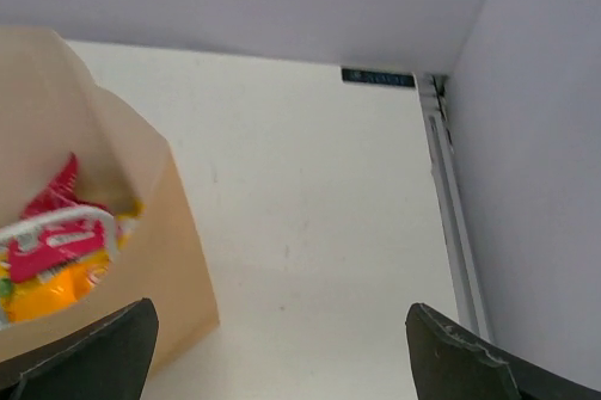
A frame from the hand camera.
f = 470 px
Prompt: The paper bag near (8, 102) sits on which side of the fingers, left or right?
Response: left

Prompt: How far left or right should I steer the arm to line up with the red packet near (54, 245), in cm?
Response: 17.0 cm left

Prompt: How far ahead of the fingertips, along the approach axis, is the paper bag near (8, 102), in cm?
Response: 19.6 cm

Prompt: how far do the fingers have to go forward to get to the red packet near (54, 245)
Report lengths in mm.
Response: 135 mm

